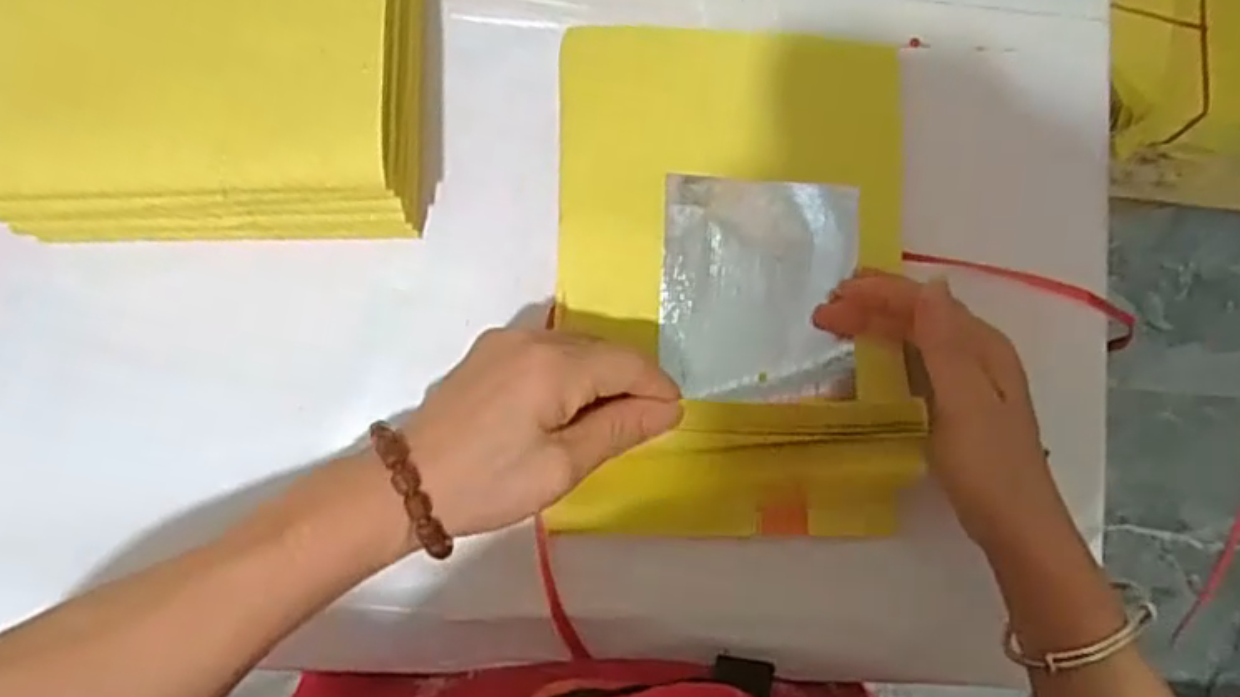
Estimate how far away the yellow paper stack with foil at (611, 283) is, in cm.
42.1
